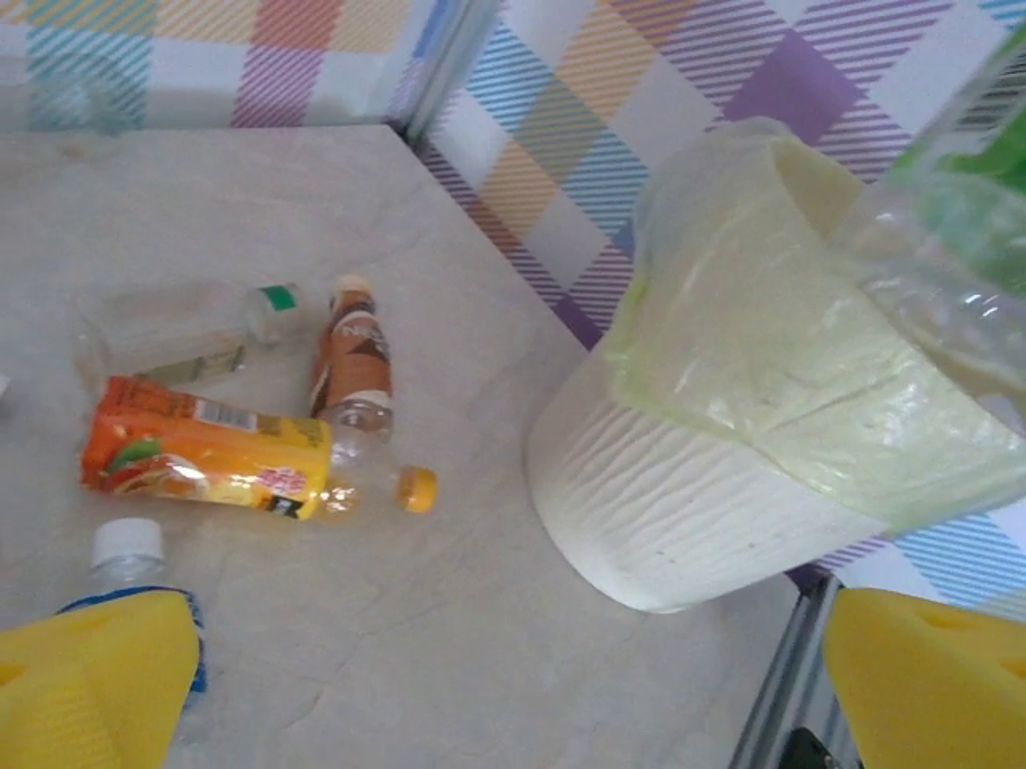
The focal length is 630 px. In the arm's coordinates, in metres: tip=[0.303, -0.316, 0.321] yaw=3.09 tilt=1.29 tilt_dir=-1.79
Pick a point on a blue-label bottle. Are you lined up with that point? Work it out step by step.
Blue-label bottle: at (127, 561)
Where the gripper would land if lowered vertically: below the image
Offset right in the image ~ -0.066 m
Offset up in the image ~ 0.113 m
Image right, in the arm's axes = (cos(yaw), sin(yaw)) = (cos(3.09), sin(3.09)) = (-0.999, 0.052)
Image up, in the arm's axes = (-sin(yaw), cos(yaw)) = (-0.052, -0.999)
Move = offset right * image right + offset up * image up = -0.066 * (-0.999, 0.052) + 0.113 * (-0.052, -0.999) = (0.060, -0.116) m
Target = tip + move = (0.303, -0.316) + (0.060, -0.116) = (0.363, -0.432) m
Length of the move = sqrt(0.060**2 + (-0.116)**2) = 0.131 m
Lined up (within 0.02 m)? 0.131 >= 0.02, so no
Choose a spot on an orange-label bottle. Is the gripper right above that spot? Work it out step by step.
Orange-label bottle: at (210, 465)
Where the gripper would land if lowered vertically: below the image
Offset right in the image ~ -0.047 m
Offset up in the image ~ 0.172 m
Image right, in the arm's axes = (cos(yaw), sin(yaw)) = (cos(3.09), sin(3.09)) = (-0.999, 0.052)
Image up, in the arm's axes = (-sin(yaw), cos(yaw)) = (-0.052, -0.999)
Move = offset right * image right + offset up * image up = -0.047 * (-0.999, 0.052) + 0.172 * (-0.052, -0.999) = (0.038, -0.174) m
Target = tip + move = (0.303, -0.316) + (0.038, -0.174) = (0.341, -0.490) m
Length of the move = sqrt(0.038**2 + (-0.174)**2) = 0.178 m
Lined up (within 0.02 m)? 0.178 >= 0.02, so no
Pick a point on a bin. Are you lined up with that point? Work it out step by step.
Bin: at (722, 511)
Where the gripper would land if lowered vertically: below the image
Offset right in the image ~ 0.235 m
Offset up in the image ~ 0.178 m
Image right, in the arm's axes = (cos(yaw), sin(yaw)) = (cos(3.09), sin(3.09)) = (-0.999, 0.052)
Image up, in the arm's axes = (-sin(yaw), cos(yaw)) = (-0.052, -0.999)
Move = offset right * image right + offset up * image up = 0.235 * (-0.999, 0.052) + 0.178 * (-0.052, -0.999) = (-0.244, -0.166) m
Target = tip + move = (0.303, -0.316) + (-0.244, -0.166) = (0.059, -0.482) m
Length of the move = sqrt((-0.244)**2 + (-0.166)**2) = 0.295 m
Lined up (within 0.02 m)? 0.295 >= 0.02, so no
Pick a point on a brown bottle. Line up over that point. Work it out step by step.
Brown bottle: at (353, 361)
Where the gripper would land if lowered vertically: below the image
Offset right in the image ~ 0.013 m
Offset up in the image ~ 0.277 m
Image right, in the arm's axes = (cos(yaw), sin(yaw)) = (cos(3.09), sin(3.09)) = (-0.999, 0.052)
Image up, in the arm's axes = (-sin(yaw), cos(yaw)) = (-0.052, -0.999)
Move = offset right * image right + offset up * image up = 0.013 * (-0.999, 0.052) + 0.277 * (-0.052, -0.999) = (-0.027, -0.276) m
Target = tip + move = (0.303, -0.316) + (-0.027, -0.276) = (0.276, -0.592) m
Length of the move = sqrt((-0.027)**2 + (-0.276)**2) = 0.277 m
Already lined up (within 0.02 m)? 0.277 >= 0.02, so no
